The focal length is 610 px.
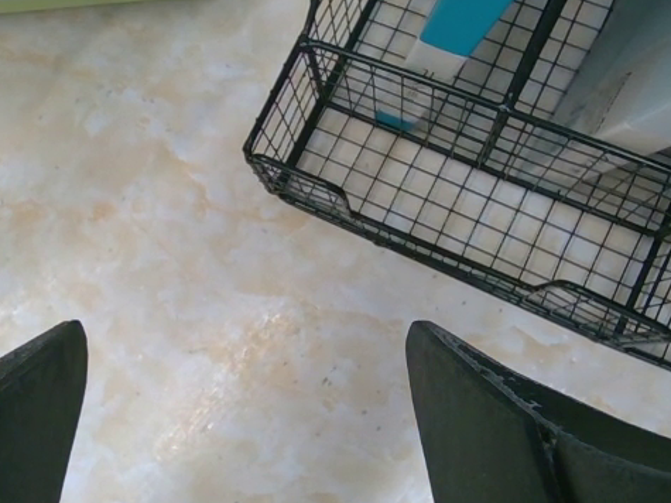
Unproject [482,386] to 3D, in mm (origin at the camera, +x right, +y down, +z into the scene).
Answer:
(24, 22, 105)

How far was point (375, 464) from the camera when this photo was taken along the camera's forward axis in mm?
306

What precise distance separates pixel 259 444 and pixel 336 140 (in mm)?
167

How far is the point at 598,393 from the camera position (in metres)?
0.31

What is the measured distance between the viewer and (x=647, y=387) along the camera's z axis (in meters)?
0.31

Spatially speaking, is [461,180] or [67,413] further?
[461,180]

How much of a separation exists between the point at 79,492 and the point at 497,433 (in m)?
0.28

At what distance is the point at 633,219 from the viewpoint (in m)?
0.32

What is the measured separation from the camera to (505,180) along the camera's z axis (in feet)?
1.08

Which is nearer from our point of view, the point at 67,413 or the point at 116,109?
the point at 67,413

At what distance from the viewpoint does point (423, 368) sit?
5.51 inches

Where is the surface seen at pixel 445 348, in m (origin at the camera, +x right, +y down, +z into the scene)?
(0.022, 0.019, 0.125)

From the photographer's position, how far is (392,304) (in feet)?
1.05

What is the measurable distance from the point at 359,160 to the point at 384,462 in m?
0.16

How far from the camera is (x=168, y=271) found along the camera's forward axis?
13.00 inches

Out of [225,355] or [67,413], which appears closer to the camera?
[67,413]

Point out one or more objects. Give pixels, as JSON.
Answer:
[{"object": "black wire basket", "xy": [455, 212]}]

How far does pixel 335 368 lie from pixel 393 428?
41 mm
